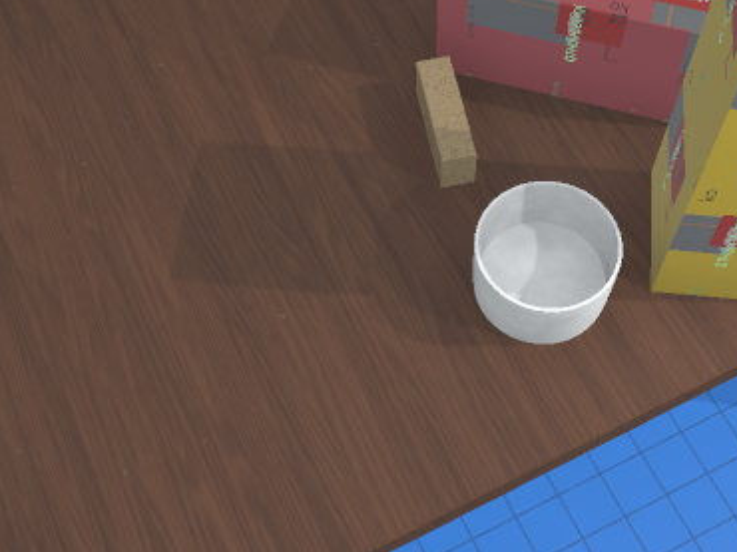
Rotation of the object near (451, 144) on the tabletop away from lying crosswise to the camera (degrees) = 79
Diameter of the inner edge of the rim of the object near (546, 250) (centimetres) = 8.4
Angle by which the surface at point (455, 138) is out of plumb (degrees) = 90
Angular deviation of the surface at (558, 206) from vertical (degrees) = 1
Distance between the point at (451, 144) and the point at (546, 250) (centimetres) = 9.3
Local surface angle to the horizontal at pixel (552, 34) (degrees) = 90
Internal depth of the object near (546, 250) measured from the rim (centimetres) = 4.7
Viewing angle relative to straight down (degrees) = 26
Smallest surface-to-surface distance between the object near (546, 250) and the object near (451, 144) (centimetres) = 4.1
